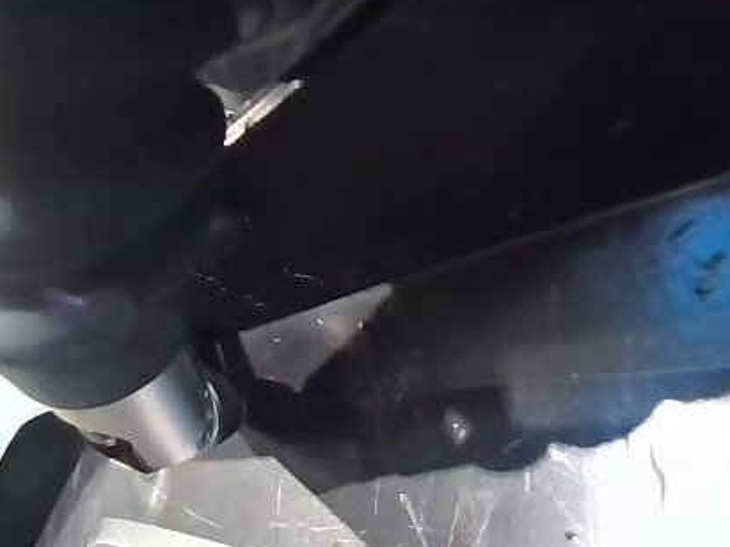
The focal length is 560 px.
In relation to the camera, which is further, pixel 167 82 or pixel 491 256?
pixel 491 256

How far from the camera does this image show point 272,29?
0.238 ft

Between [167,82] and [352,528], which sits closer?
[167,82]

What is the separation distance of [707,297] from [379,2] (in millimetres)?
63

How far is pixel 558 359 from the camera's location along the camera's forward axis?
9.7 cm

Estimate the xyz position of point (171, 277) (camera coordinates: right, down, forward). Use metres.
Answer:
(-0.035, 0.001, 0.100)

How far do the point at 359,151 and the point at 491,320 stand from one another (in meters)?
0.040

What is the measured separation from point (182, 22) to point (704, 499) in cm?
8.9

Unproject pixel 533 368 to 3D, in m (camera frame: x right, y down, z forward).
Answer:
(0.029, 0.017, 0.099)

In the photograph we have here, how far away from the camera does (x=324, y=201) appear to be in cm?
11.2

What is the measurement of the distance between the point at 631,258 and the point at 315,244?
0.193 feet

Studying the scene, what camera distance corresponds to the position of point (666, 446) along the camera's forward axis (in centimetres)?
8.1

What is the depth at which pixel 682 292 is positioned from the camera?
90 millimetres

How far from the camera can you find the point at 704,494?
0.253ft

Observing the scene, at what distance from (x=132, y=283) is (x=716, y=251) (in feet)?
0.301

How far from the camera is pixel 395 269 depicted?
0.123 metres

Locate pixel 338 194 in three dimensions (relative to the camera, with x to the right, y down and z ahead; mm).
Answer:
(-5, -15, 110)

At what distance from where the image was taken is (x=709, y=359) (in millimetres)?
84

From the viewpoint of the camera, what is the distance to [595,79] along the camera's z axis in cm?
8.7

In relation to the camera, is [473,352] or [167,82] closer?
[167,82]
